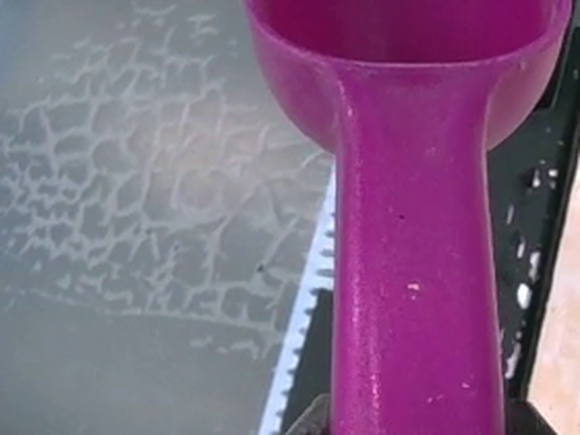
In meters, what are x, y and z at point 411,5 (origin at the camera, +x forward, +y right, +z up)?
(0.187, 0.025, 0.043)

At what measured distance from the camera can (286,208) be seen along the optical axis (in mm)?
507

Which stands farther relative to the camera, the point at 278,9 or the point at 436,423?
the point at 278,9

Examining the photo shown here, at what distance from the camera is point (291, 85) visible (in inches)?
6.14

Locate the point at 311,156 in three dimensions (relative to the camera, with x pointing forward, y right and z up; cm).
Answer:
(51.2, 1.4, 3.3)

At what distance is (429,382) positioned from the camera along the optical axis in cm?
11.1

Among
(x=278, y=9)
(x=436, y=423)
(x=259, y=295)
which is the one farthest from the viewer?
(x=259, y=295)

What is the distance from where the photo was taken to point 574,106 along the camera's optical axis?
0.440 m

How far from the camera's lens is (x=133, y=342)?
1.733 ft

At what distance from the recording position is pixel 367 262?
0.395 ft

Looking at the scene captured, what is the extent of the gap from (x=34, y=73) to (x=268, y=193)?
23.9cm

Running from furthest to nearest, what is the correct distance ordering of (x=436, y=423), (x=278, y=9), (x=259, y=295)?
(x=259, y=295)
(x=278, y=9)
(x=436, y=423)

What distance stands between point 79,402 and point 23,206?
15.3cm

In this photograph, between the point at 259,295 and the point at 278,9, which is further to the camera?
the point at 259,295

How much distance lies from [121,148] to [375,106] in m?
0.476

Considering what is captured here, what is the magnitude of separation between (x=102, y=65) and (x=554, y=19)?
0.514m

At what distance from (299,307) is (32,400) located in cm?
18.5

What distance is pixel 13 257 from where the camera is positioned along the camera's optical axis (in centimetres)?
61.3

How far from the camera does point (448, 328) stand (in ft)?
0.374

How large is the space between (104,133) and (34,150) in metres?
0.060

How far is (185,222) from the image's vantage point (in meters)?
0.543

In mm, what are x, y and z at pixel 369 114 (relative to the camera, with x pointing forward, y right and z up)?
(134, 12, 15)

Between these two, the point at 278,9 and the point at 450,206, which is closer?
the point at 450,206
